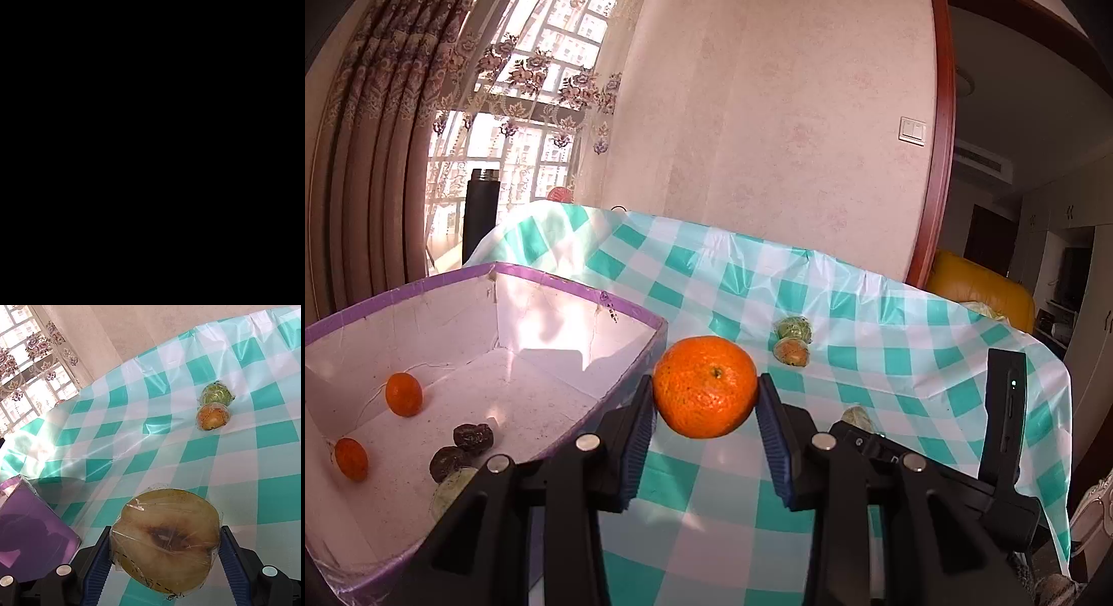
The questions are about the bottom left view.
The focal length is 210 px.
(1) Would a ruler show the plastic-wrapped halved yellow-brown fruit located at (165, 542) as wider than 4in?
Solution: Nope.
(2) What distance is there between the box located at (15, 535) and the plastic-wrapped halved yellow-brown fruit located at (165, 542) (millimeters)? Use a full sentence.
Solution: In the real scene, the box located at (15, 535) and the plastic-wrapped halved yellow-brown fruit located at (165, 542) are separated by 189mm, point to point.
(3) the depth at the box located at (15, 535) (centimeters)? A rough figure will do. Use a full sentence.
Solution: The z-distance from the camera to the box located at (15, 535) is 18cm.
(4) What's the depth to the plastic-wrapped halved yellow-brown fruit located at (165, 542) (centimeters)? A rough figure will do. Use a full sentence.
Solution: The camera sees the plastic-wrapped halved yellow-brown fruit located at (165, 542) at a depth of 11cm.
